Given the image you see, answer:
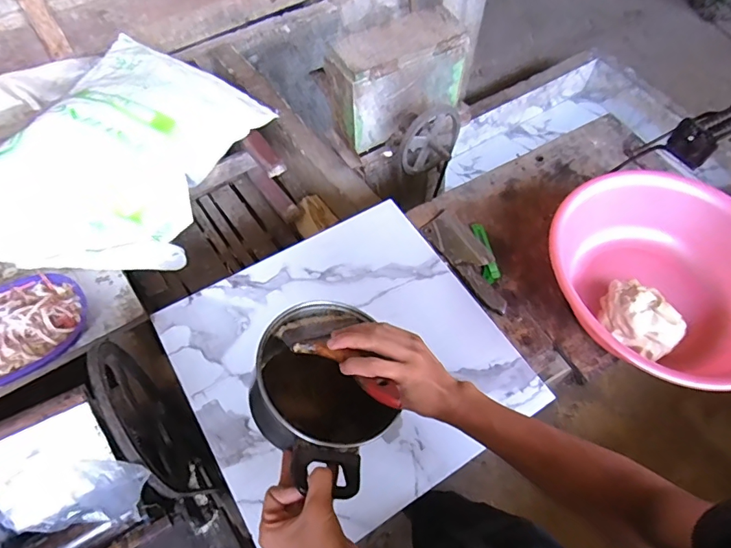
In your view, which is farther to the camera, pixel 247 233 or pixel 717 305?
pixel 247 233

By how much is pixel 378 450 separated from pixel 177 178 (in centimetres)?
84.3

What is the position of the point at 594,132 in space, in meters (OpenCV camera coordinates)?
(0.555, -0.339, 1.085)

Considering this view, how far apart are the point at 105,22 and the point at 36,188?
0.690m

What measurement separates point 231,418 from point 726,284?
932 millimetres

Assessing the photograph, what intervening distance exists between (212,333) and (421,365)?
46.0 centimetres

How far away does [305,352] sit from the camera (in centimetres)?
49.2

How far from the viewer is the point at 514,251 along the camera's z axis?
0.894m

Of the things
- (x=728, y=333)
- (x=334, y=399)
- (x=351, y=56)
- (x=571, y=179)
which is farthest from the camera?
(x=351, y=56)

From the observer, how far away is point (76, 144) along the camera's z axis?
1088mm

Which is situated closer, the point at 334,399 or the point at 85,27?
the point at 334,399

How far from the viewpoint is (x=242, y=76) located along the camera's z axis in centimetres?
152.1

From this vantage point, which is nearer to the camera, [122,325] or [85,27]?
[122,325]

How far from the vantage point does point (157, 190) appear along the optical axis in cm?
114.4

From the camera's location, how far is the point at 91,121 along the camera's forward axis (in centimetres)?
109.9

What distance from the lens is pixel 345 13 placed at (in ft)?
6.184

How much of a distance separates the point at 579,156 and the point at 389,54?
0.509 metres

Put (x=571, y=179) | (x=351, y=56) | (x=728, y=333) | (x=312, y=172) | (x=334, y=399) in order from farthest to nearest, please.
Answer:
(x=312, y=172)
(x=351, y=56)
(x=571, y=179)
(x=728, y=333)
(x=334, y=399)

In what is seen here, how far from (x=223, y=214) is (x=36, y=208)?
486mm

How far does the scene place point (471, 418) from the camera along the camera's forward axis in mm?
473

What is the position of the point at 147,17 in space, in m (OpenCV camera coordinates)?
(-0.653, -0.772, 1.516)

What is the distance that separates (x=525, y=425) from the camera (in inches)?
18.25

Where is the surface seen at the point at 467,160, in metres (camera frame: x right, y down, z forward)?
(0.500, -0.542, 2.214)
